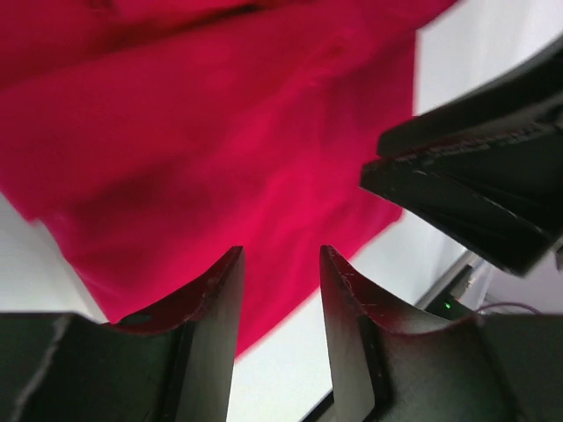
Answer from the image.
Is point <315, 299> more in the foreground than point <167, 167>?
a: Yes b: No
b: No
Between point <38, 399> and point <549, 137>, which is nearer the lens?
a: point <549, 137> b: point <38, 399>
b: point <38, 399>
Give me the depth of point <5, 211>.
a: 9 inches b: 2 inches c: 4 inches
c: 4 inches
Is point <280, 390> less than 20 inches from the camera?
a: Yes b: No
a: Yes
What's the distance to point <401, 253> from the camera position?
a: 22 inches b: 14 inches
b: 14 inches
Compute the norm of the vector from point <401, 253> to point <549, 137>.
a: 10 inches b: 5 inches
a: 10 inches
